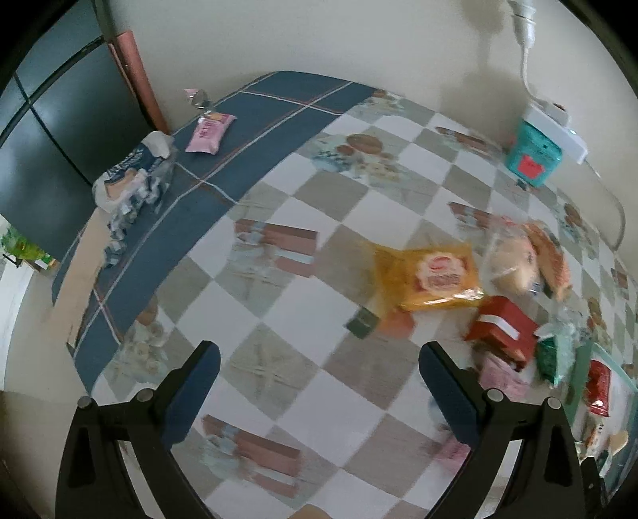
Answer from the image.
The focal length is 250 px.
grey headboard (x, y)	not found
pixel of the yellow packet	<431, 275>
